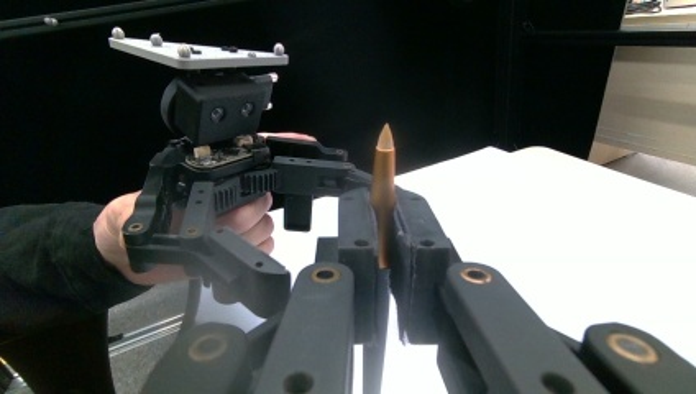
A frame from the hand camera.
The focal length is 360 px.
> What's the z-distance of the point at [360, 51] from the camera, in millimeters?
1167 mm
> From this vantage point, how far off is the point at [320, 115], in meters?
1.187 m
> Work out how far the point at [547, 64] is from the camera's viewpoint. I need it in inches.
50.7 in
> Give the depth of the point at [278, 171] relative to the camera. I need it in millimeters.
216 mm
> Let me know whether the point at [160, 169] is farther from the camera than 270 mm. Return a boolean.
False
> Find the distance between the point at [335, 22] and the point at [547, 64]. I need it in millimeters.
789 mm
